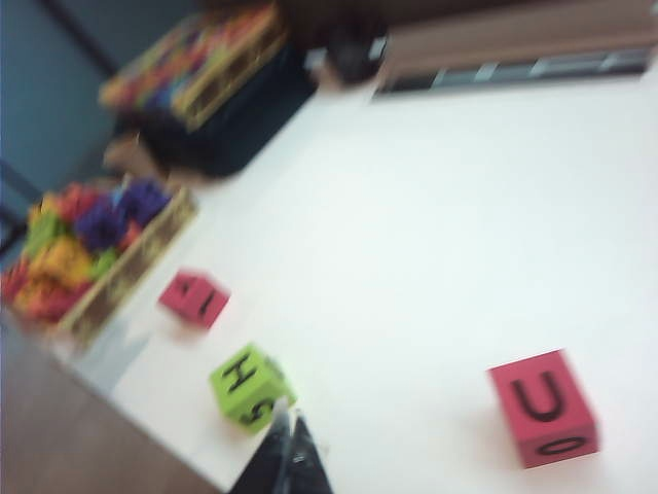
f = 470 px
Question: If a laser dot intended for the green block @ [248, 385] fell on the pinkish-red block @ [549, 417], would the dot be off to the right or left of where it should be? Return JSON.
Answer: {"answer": "right"}

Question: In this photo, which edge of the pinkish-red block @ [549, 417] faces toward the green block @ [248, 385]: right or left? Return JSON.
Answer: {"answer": "left"}

